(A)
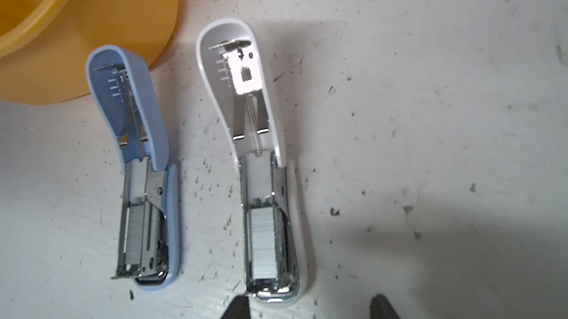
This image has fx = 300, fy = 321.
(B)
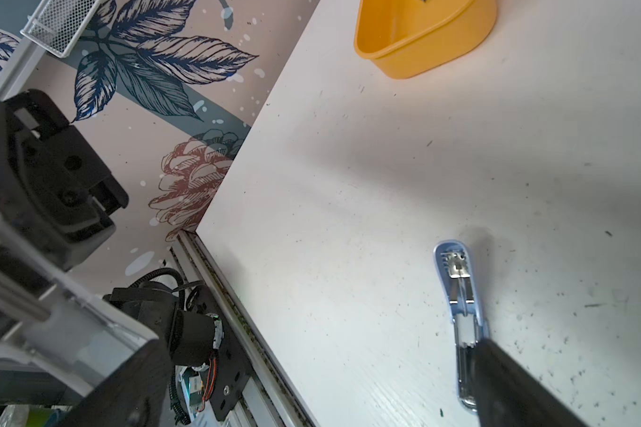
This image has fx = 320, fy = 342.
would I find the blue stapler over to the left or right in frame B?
Right.
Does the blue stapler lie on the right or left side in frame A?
Left.
